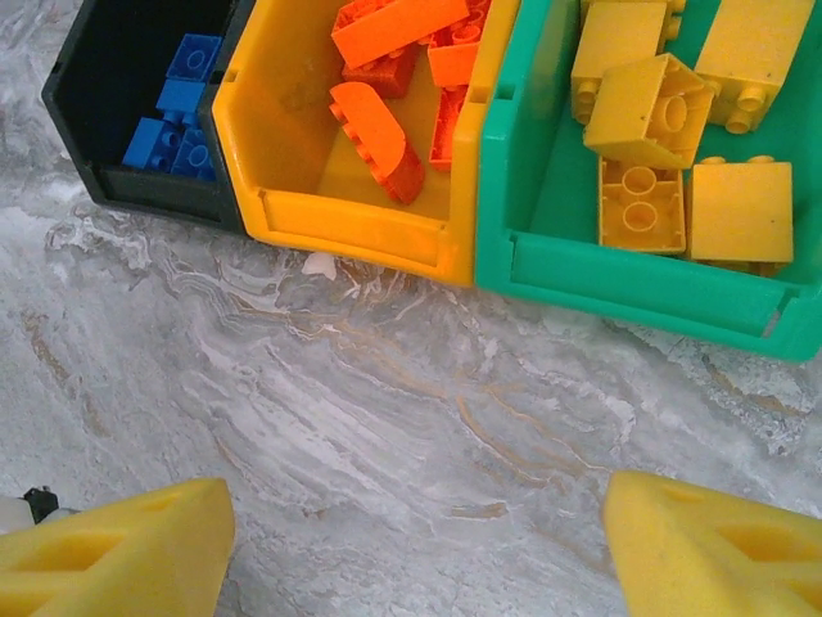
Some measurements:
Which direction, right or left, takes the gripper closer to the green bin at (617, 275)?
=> right
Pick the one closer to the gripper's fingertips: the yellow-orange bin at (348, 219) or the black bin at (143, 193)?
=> the yellow-orange bin
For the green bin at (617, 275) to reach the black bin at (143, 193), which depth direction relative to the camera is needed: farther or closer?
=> farther
